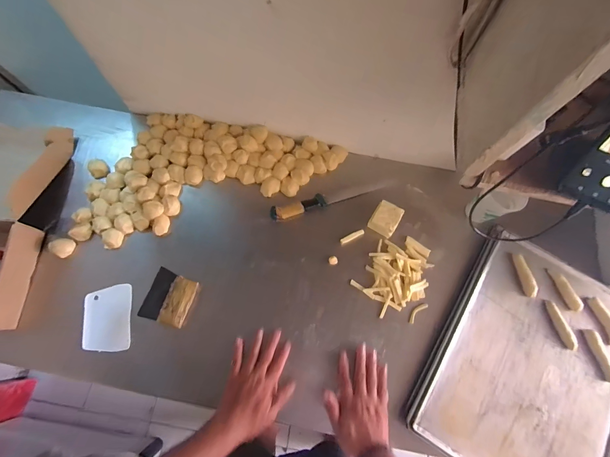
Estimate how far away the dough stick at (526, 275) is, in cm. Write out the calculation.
Edges: (517, 253), (533, 297)
Actual span: about 9.8 cm
Apparent span = sqrt((533 - 517)^2 + (297 - 253)^2) = 47 px
Focal length: about 290 px
Distance from the camera = focal length * actual span / apparent span = 290 * 9.8 / 47 = 60.5 cm
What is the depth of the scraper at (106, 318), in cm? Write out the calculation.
Edges: (108, 287), (107, 352)
Actual span: about 13.3 cm
Apparent span = sqrt((108 - 107)^2 + (352 - 287)^2) = 65 px
Distance from the camera = focal length * actual span / apparent span = 290 * 13.3 / 65 = 59.3 cm
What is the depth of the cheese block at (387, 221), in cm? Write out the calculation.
Edges: (394, 204), (377, 233)
Actual span: about 7.5 cm
Apparent span = sqrt((394 - 377)^2 + (233 - 204)^2) = 34 px
Distance from the camera = focal length * actual span / apparent span = 290 * 7.5 / 34 = 64.0 cm
